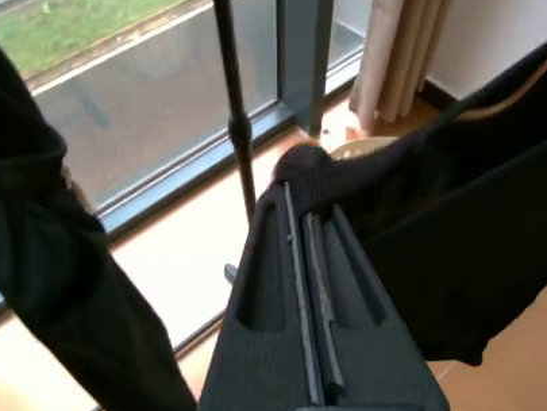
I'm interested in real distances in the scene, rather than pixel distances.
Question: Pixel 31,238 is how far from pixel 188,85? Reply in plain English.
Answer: distance from pixel 188,85 to pixel 31,238 is roughly 1.15 m

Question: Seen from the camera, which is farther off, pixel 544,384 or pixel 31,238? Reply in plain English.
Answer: From the camera's viewpoint, the farther of pixel 544,384 and pixel 31,238 is pixel 544,384.

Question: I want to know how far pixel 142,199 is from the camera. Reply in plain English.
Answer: Pixel 142,199 has a depth from the camera of 1.47 m.

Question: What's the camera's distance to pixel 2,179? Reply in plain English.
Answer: The distance from the camera to pixel 2,179 comes out to 0.29 m.

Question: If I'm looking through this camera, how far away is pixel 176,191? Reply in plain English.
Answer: The depth of pixel 176,191 is 1.51 m.

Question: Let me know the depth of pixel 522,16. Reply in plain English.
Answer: Pixel 522,16 has a depth from the camera of 1.31 m.

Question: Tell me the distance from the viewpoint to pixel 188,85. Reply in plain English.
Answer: The depth of pixel 188,85 is 1.37 m.

